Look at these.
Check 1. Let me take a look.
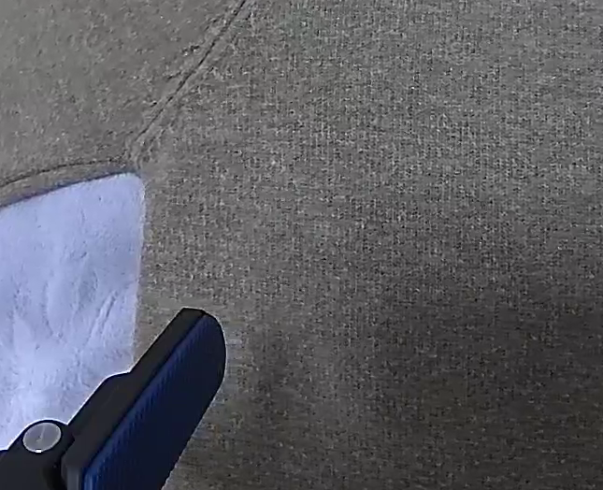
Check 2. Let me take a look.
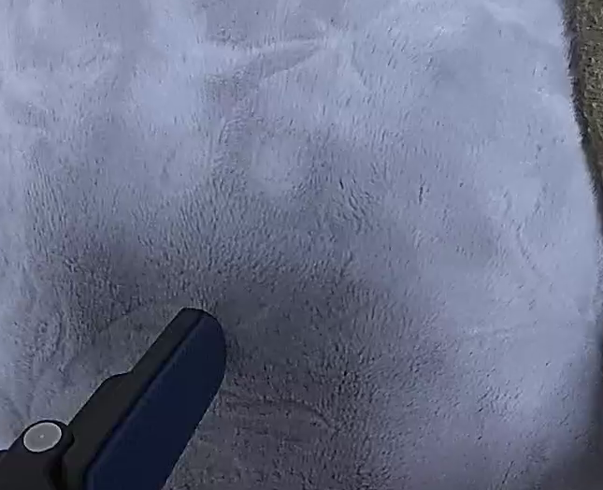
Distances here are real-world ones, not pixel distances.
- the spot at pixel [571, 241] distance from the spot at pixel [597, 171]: 0.024 m
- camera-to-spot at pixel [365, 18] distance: 0.158 m
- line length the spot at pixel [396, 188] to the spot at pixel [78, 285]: 0.100 m
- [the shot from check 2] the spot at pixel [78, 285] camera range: 0.168 m
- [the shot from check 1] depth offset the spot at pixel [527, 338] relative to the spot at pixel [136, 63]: -0.038 m
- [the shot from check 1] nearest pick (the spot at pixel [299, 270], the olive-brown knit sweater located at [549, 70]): The olive-brown knit sweater located at [549, 70]
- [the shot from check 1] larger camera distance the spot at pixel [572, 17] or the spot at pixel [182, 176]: The spot at pixel [182, 176]
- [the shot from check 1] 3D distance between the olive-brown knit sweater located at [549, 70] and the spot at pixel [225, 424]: 0.138 m
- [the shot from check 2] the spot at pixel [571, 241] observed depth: 0.163 m
